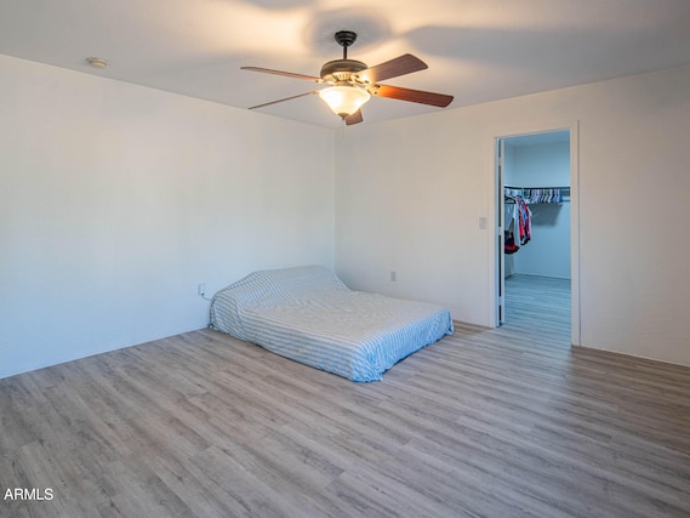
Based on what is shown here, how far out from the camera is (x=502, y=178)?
4.39 m

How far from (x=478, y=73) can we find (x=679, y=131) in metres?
1.70

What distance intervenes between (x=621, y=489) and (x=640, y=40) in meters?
2.80

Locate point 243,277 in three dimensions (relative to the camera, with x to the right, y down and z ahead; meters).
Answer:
(-1.22, 0.22, 4.76)

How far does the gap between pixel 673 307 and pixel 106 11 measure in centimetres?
469

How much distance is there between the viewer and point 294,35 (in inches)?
103

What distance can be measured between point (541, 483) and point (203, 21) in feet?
10.5

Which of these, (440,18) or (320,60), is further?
(320,60)

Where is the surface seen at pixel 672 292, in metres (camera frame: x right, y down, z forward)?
(2.77, 0.29, 3.26)

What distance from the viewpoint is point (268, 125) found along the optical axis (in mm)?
4900

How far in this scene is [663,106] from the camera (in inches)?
126

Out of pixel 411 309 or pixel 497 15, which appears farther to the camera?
pixel 411 309

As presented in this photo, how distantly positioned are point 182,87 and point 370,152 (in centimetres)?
244

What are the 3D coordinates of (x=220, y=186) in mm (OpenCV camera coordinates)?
(-1406, -822, 4481)

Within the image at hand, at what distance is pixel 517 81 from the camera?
3.50m

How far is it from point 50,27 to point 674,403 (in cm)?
484

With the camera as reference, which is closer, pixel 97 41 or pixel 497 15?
pixel 497 15

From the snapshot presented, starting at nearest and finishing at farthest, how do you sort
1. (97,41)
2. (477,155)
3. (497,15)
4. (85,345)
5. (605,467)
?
(605,467) → (497,15) → (97,41) → (85,345) → (477,155)

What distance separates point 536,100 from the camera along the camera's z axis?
152 inches

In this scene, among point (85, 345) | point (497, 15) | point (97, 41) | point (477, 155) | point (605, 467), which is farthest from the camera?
point (477, 155)

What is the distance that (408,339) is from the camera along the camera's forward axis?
3.49 meters

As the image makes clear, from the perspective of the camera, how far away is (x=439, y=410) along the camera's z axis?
8.47ft

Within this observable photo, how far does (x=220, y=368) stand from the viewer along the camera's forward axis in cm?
336
